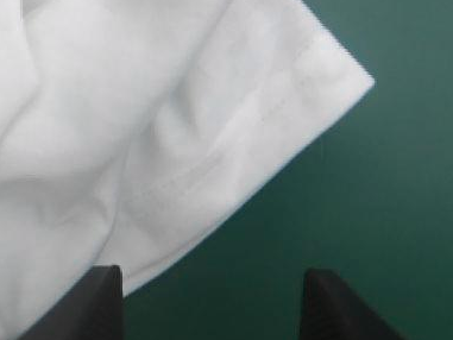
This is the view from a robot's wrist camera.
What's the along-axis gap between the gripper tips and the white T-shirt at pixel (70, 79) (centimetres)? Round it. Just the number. 5
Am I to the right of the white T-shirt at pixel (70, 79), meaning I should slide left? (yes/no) yes
